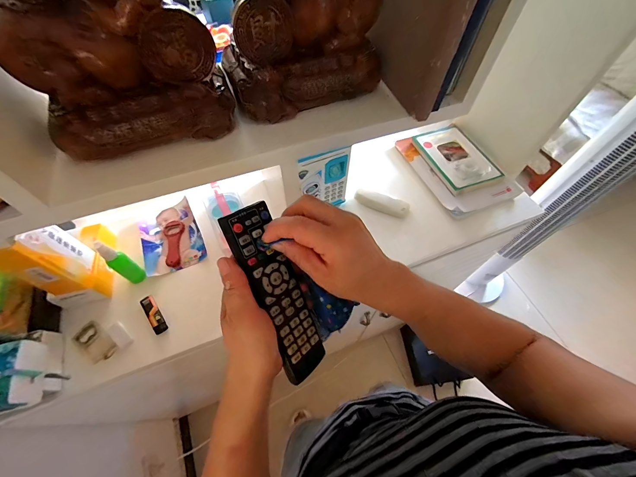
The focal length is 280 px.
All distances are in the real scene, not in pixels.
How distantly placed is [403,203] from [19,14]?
2.080ft

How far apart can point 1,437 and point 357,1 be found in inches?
35.75

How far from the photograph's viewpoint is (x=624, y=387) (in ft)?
0.82

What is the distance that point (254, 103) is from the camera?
365 millimetres

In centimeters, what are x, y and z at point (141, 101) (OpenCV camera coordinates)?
(-20.3, -15.8, 32.4)

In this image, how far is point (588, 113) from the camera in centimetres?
177.4

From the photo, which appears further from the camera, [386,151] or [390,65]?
[386,151]

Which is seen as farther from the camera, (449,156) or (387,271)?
(449,156)

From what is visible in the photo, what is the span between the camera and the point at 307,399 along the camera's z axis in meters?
1.52

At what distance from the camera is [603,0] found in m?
0.45

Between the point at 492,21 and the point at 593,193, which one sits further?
the point at 593,193

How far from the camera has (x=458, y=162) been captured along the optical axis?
72.1 cm

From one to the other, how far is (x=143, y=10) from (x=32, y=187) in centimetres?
21.2

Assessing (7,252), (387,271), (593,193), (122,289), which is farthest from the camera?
(593,193)

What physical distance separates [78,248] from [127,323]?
0.16 metres

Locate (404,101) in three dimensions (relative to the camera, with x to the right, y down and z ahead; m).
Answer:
(0.126, -0.198, 0.407)

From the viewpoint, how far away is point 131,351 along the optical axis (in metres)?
0.50

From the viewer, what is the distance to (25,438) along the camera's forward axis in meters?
0.55

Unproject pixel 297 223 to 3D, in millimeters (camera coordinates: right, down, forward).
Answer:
(-16, -12, 226)

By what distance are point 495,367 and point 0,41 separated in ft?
1.95

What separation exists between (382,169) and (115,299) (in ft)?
2.23

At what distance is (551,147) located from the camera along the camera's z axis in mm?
1666

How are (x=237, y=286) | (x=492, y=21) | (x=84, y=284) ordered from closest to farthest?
(x=237, y=286) < (x=492, y=21) < (x=84, y=284)
